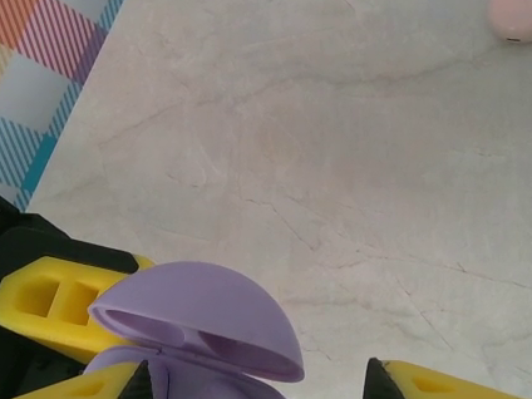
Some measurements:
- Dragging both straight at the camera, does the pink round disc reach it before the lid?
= no
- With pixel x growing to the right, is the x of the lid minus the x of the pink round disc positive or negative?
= negative
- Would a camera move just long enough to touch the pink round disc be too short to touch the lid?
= no
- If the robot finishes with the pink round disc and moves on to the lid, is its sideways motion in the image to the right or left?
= left
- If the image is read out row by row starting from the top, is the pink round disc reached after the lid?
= no
